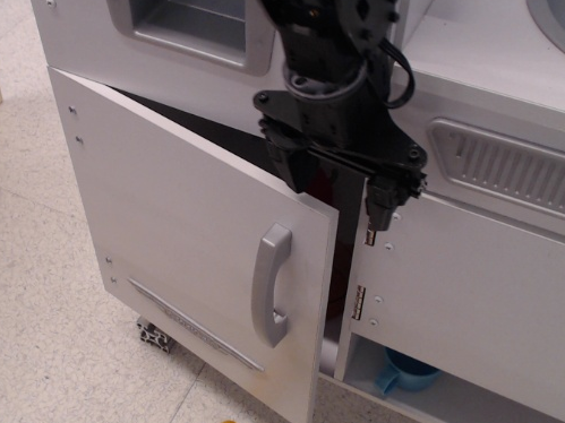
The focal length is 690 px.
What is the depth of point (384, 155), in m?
0.34
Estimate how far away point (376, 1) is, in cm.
29.3
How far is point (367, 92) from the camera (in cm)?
34.2
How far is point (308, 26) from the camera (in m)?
0.29
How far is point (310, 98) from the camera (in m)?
0.32
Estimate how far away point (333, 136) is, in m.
0.35
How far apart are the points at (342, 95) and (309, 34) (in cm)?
3.5
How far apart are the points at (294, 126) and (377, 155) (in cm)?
4.8
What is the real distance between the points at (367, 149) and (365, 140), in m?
0.006
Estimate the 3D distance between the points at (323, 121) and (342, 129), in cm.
1.1
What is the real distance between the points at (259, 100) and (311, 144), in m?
0.04
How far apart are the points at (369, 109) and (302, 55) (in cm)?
6.0
